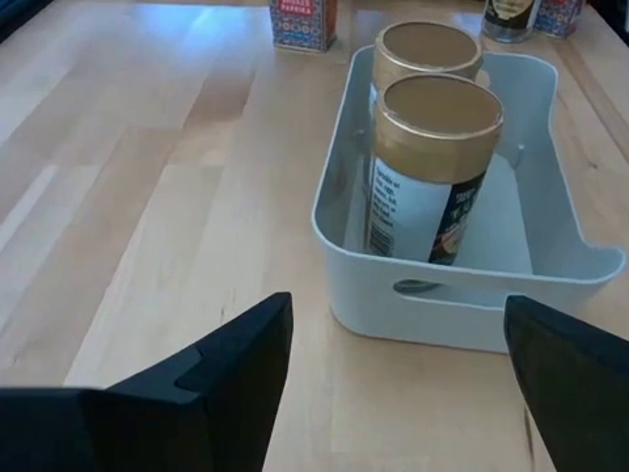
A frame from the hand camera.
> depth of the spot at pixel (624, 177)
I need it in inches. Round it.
~13 inches
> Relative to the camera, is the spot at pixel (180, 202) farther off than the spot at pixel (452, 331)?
yes
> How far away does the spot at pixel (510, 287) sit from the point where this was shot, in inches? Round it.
~7 inches
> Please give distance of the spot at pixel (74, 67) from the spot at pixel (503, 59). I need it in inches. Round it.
~16 inches
